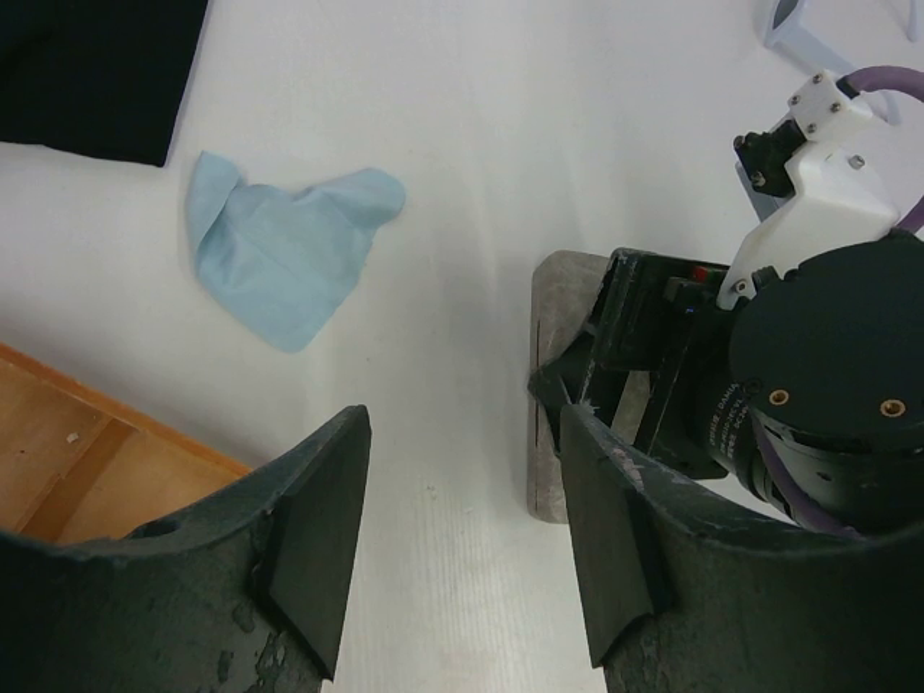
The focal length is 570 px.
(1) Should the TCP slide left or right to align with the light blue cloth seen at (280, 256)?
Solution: left
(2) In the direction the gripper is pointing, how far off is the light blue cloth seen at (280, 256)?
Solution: 16.0cm
